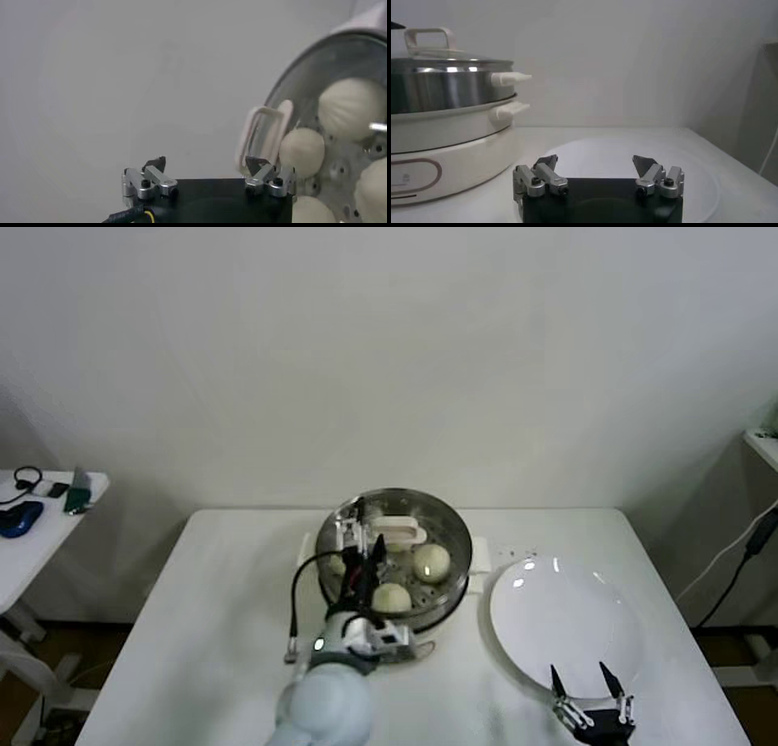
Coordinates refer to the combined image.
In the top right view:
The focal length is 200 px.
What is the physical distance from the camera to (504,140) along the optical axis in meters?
0.396

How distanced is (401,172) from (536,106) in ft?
1.453

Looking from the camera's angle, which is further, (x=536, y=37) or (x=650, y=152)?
(x=536, y=37)

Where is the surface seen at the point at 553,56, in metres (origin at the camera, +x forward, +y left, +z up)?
(0.671, 0.102, 0.180)

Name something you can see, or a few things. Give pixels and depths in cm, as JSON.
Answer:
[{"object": "covered steamer", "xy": [443, 84], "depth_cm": 29.5}]

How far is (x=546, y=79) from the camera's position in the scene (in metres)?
0.690

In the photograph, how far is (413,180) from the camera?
303mm

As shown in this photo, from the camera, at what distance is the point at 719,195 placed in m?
0.271

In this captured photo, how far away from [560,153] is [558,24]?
42.0cm

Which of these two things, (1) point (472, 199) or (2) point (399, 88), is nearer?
(2) point (399, 88)

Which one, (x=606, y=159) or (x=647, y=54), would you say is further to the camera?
(x=647, y=54)

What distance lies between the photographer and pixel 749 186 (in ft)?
1.157

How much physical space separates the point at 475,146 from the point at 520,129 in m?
0.359

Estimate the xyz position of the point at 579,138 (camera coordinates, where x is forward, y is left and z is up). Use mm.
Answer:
(607, 14, -80)

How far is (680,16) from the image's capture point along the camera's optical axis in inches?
24.39

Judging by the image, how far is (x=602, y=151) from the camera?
47.3cm

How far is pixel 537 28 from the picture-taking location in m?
0.653

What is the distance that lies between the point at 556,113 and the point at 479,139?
378 mm
